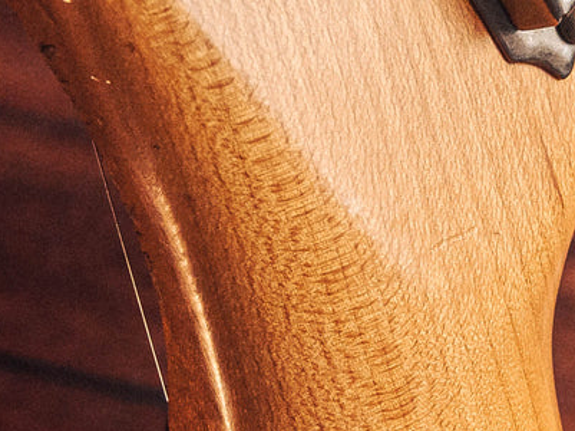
The distance between the lens and the guitar string is 18 cm.
